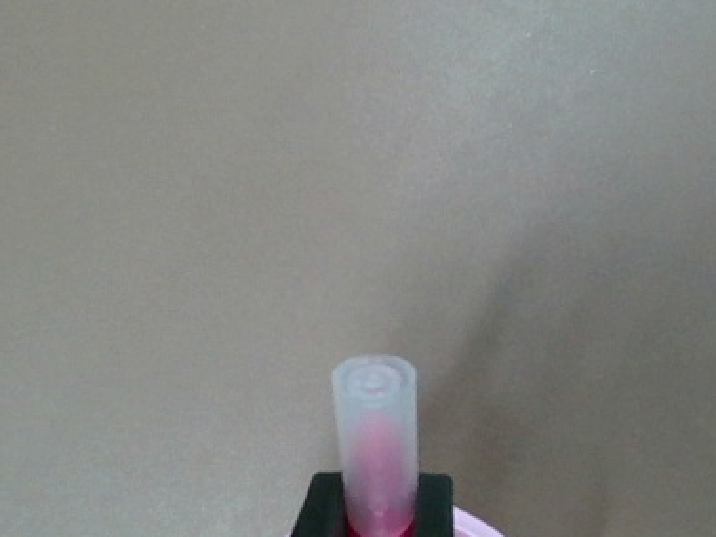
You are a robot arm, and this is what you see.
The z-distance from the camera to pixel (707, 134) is 0.307 m.
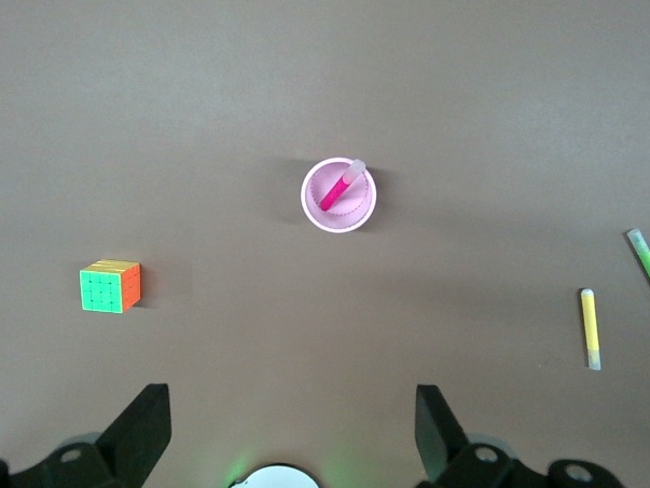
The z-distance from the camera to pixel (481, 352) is 0.647 m.
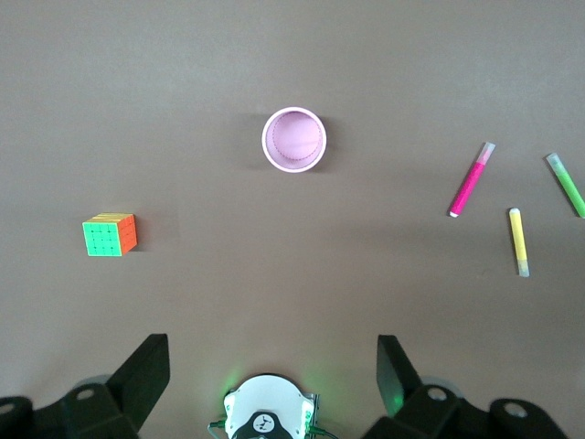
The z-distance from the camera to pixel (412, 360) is 0.709 m.
